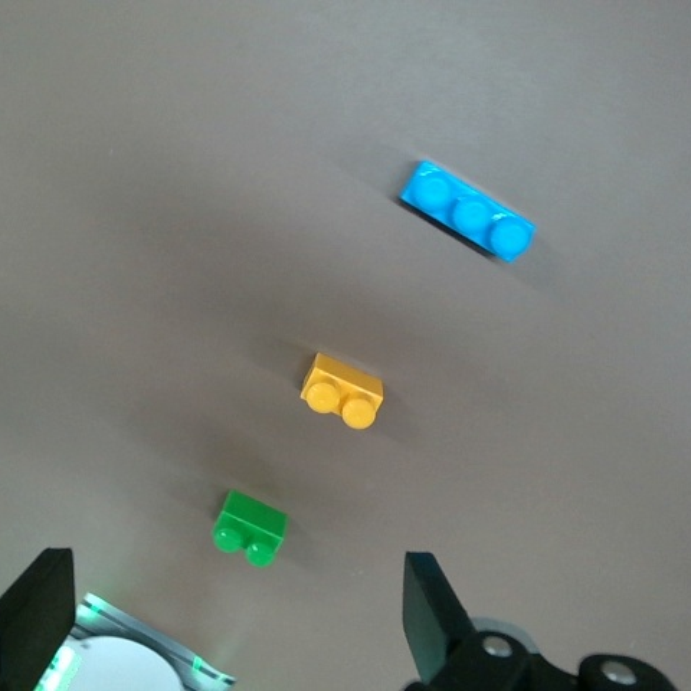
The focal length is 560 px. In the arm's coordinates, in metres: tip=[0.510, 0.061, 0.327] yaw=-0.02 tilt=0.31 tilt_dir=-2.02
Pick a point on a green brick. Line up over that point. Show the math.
Green brick: at (251, 526)
Going straight down, the gripper lands at: (315, 284)
Offset right in the picture ≈ -0.056 m
Offset up in the picture ≈ -0.221 m
Picture right, in the arm's axes = (cos(yaw), sin(yaw)) = (cos(-0.02), sin(-0.02)) = (1.000, -0.020)
Picture up, in the arm's axes = (-sin(yaw), cos(yaw)) = (0.020, 1.000)
Move = offset right · picture right + offset up · picture up = -0.056 · (1.000, -0.020) + (-0.221) · (0.020, 1.000) = (-0.060, -0.220) m
New position = tip + move = (0.510, 0.061) + (-0.060, -0.220) = (0.450, -0.159) m
Distance to move = √((-0.060)² + (-0.220)²) = 0.228 m
Lined up to begin with (within 0.02 m)? 0.228 ≥ 0.02, so no
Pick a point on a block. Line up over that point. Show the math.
Block: at (436, 193)
Going straight down, the gripper lands at: (315, 284)
Offset right in the picture ≈ 0.087 m
Offset up in the picture ≈ 0.079 m
Picture right, in the arm's axes = (cos(yaw), sin(yaw)) = (cos(-0.02), sin(-0.02)) = (1.000, -0.020)
Picture up, in the arm's axes = (-sin(yaw), cos(yaw)) = (0.020, 1.000)
Move = offset right · picture right + offset up · picture up = 0.087 · (1.000, -0.020) + 0.079 · (0.020, 1.000) = (0.089, 0.077) m
New position = tip + move = (0.510, 0.061) + (0.089, 0.077) = (0.599, 0.138) m
Distance to move = √(0.089² + 0.077²) = 0.118 m
Lined up to begin with (within 0.02 m)? 0.118 ≥ 0.02, so no
